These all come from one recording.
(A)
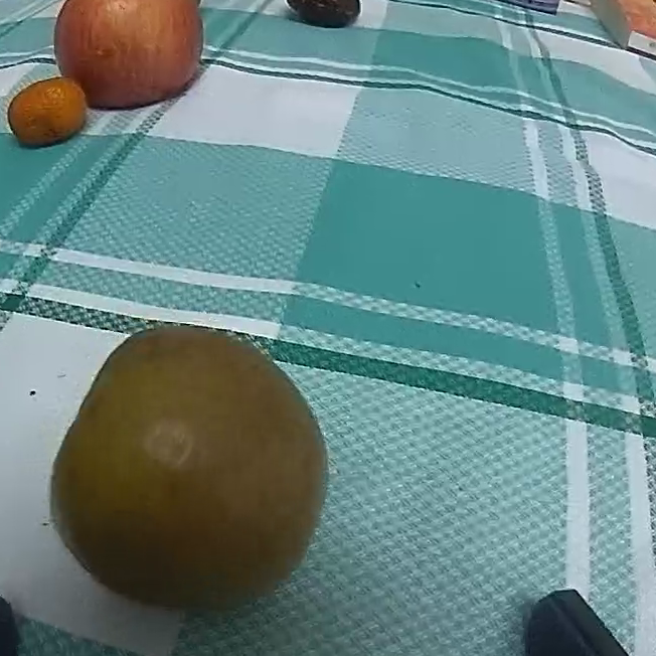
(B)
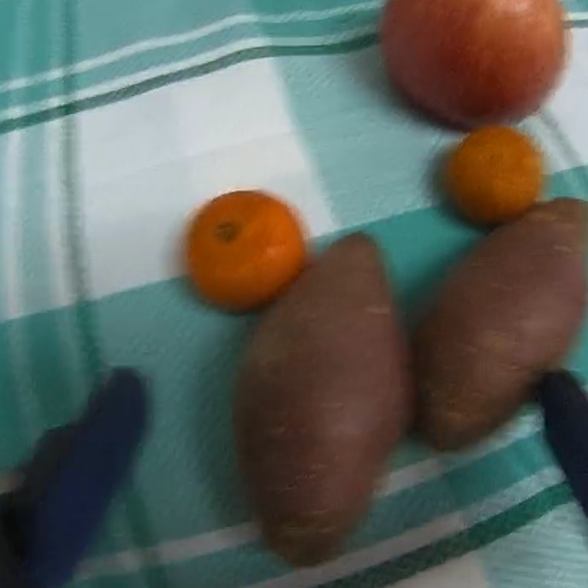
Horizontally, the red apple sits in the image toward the right.
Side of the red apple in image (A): left.
